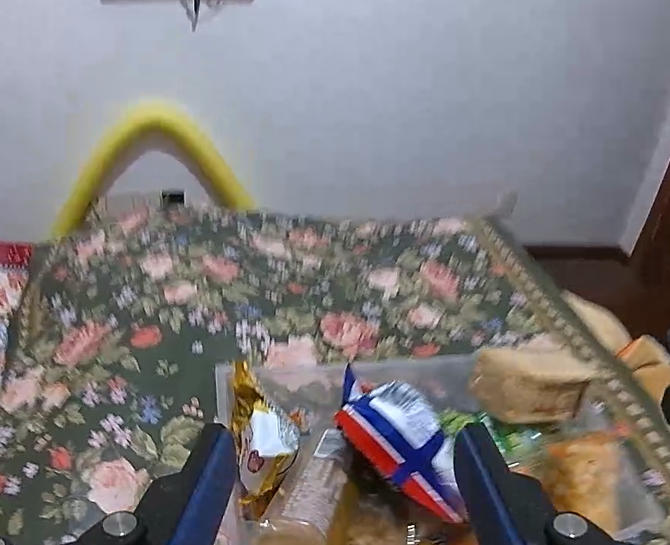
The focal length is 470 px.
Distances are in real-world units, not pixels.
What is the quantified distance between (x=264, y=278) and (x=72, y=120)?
0.985 m

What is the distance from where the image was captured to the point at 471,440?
0.103 metres

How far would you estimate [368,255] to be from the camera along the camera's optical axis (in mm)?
638

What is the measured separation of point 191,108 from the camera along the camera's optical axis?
1215 mm

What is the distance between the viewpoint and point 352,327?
445 millimetres

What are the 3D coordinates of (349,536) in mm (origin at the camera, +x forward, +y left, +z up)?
(209, -7, -132)

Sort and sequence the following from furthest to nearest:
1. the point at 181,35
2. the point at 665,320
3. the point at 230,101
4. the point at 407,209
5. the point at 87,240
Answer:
the point at 665,320 > the point at 407,209 > the point at 230,101 > the point at 181,35 > the point at 87,240

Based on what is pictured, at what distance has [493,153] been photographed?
1588mm

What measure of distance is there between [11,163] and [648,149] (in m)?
2.503

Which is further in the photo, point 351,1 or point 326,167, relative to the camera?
point 326,167

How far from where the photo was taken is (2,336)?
0.595 m

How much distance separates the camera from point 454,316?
0.506 metres

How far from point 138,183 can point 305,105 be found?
53.7 centimetres

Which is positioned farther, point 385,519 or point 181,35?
point 181,35

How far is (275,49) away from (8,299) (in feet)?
3.063

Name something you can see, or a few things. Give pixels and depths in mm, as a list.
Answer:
- gold-wrapped snack [263,439]: 227 mm

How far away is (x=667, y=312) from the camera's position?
1.777 metres

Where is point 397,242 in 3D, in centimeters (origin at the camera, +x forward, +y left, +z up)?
(65.1, -8.7, 4.3)
